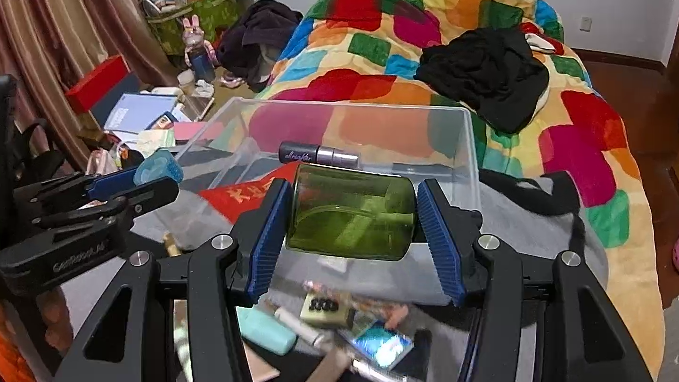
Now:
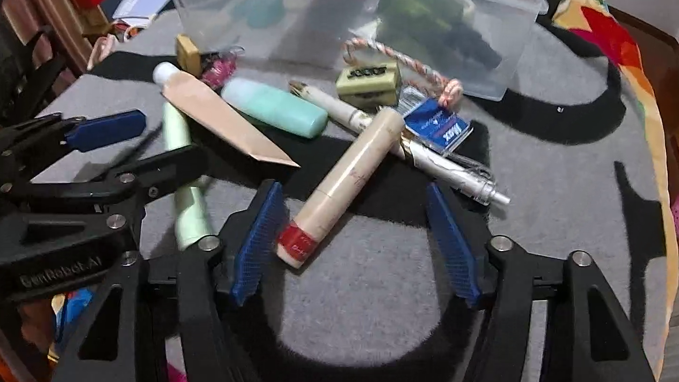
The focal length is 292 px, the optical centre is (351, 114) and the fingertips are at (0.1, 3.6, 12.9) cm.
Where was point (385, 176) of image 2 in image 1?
out of view
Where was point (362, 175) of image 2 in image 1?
out of view
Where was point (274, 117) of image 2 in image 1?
[255, 336]
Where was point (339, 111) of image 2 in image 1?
[305, 334]
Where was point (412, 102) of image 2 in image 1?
[364, 324]
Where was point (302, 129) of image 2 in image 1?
[278, 348]
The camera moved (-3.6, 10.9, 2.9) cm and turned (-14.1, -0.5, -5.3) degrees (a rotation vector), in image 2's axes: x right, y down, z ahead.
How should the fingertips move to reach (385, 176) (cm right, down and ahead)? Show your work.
Match in image 1: out of view, so can't triangulate
Depth by eye ≈ 14.1 cm
Right of the camera = (x - centre x) * depth / focal length = (385 - 351) * 14.1 / 292 = 1.6 cm
Down from the camera = (y - centre y) * depth / focal length = (176 - 114) * 14.1 / 292 = 3.0 cm
From the fingertips = (right, down, depth) - fingertips = (1.6, 3.0, 14.1) - (0.1, 3.6, 12.9) = (1.5, -0.6, 1.2) cm
Between the fingers? maybe
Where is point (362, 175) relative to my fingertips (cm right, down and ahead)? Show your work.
Match in image 1: out of view, so can't triangulate
Depth by eye ≈ 12.2 cm
Right of the camera = (x - centre x) * depth / focal length = (362 - 351) * 12.2 / 292 = 0.5 cm
Down from the camera = (y - centre y) * depth / focal length = (175 - 114) * 12.2 / 292 = 2.5 cm
From the fingertips = (right, down, depth) - fingertips = (0.5, 2.5, 12.2) - (0.1, 3.6, 12.9) = (0.4, -1.1, -0.7) cm
Between the fingers? maybe
